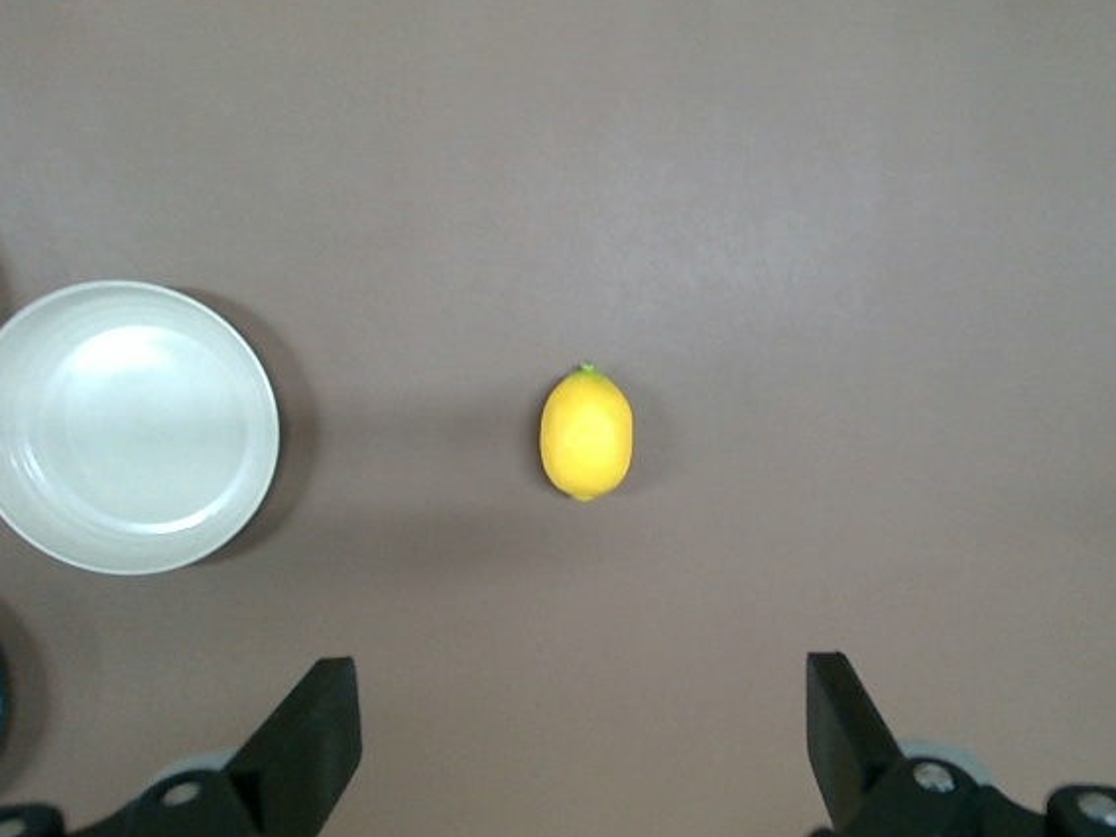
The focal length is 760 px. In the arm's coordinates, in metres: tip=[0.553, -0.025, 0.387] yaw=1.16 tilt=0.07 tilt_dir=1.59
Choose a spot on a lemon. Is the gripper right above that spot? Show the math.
Lemon: pixel (587, 436)
Where the gripper would land: (578, 435)
Offset right in the image ≈ 0.006 m
Offset up in the image ≈ -0.001 m
Image right, in the arm's axes = (cos(yaw), sin(yaw)) = (cos(1.16), sin(1.16)) = (0.399, 0.917)
Image up, in the arm's axes = (-sin(yaw), cos(yaw)) = (-0.917, 0.399)
Move = offset right * image right + offset up * image up = 0.006 * (0.399, 0.917) + (-0.001) * (-0.917, 0.399) = (0.003, 0.005) m
New position = tip + move = (0.553, -0.025) + (0.003, 0.005) = (0.556, -0.020) m
Distance to move = sqrt(0.003^2 + 0.005^2) = 0.006 m
Lined up (within 0.02 m)? 0.006 < 0.02, so yes
